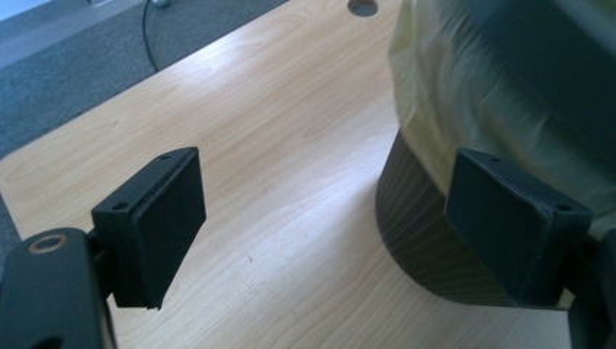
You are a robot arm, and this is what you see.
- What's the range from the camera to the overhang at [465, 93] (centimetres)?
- Around 12.4 cm.
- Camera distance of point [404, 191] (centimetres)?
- Around 24.7 cm.
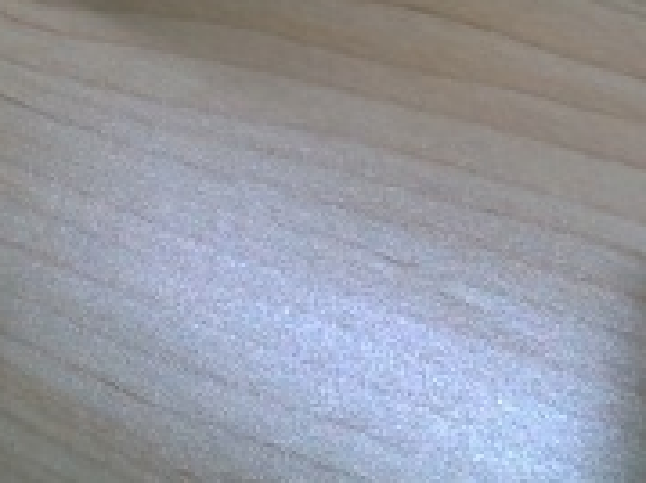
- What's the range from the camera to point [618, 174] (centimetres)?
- Around 11.5 cm.
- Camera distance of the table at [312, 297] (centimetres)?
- Around 10.6 cm.
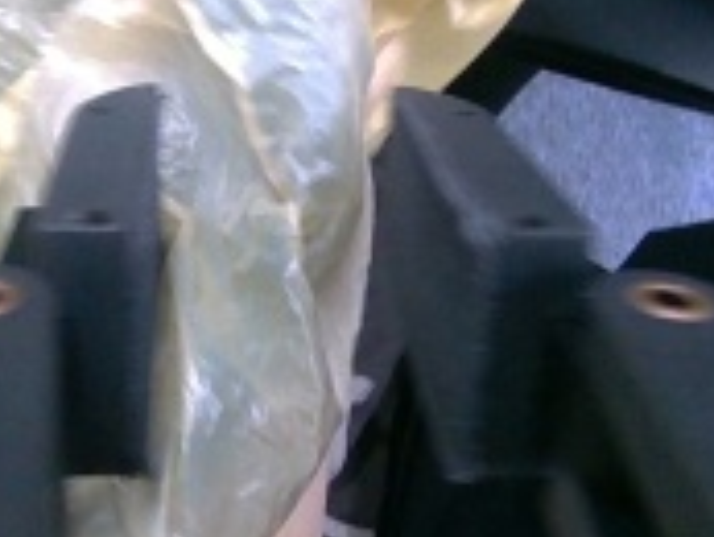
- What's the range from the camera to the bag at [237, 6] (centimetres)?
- Around 10.7 cm.
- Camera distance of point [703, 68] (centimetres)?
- Around 50.0 cm.
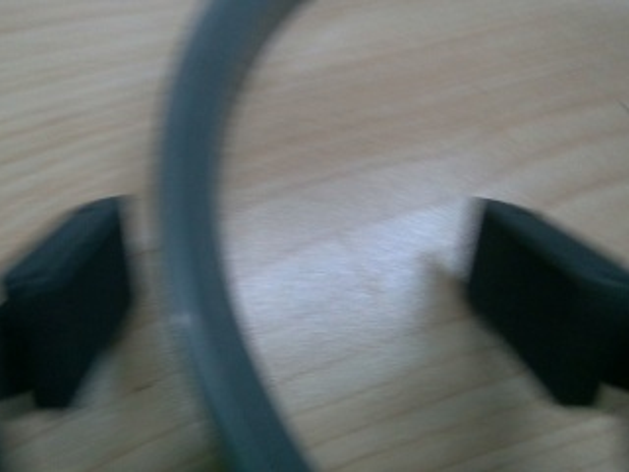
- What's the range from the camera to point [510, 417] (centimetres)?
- Around 9.8 cm.
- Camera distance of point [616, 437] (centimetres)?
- Around 9.7 cm.
